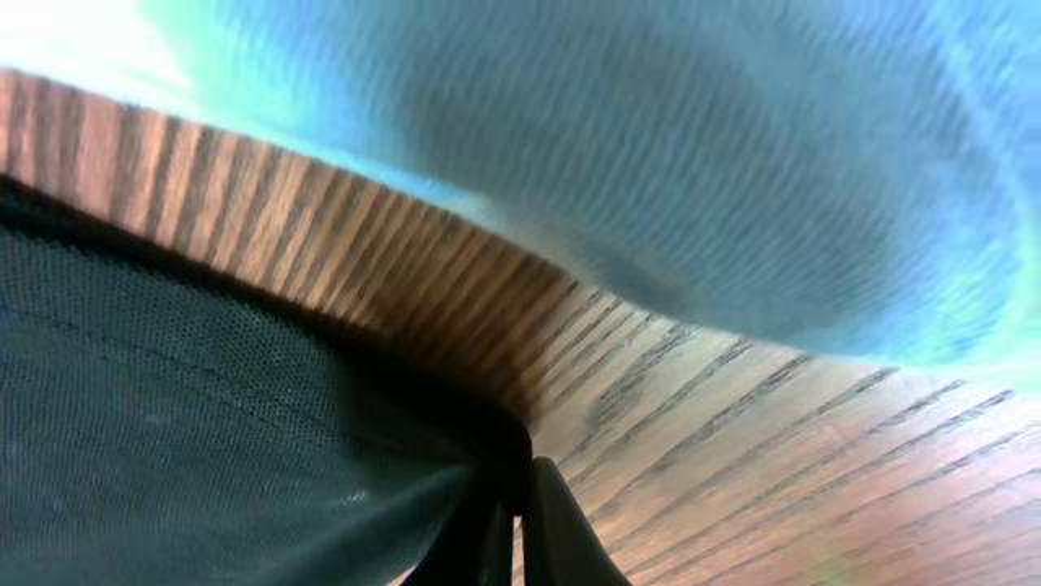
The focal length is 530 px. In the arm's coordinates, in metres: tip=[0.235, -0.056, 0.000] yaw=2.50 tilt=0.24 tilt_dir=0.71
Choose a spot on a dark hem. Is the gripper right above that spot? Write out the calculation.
Dark hem: at (197, 406)
Going straight down, the gripper lands at: (517, 444)
Error right in the picture ≈ -0.060 m
Error up in the picture ≈ 0.008 m
Picture right, in the arm's axes = (cos(yaw), sin(yaw)) = (cos(2.50), sin(2.50)) = (-0.801, 0.598)
Picture up, in the arm's axes = (-sin(yaw), cos(yaw)) = (-0.598, -0.801)
Move = error right × picture right + error up × picture up = -0.060 × (-0.801, 0.598) + 0.008 × (-0.598, -0.801) = (0.043, -0.042) m
New position = tip + move = (0.235, -0.056) + (0.043, -0.042) = (0.278, -0.098) m
Distance to move = √(0.043² + (-0.042)²) = 0.060 m
Lined up (within 0.02 m)? 0.060 ≥ 0.02, so no
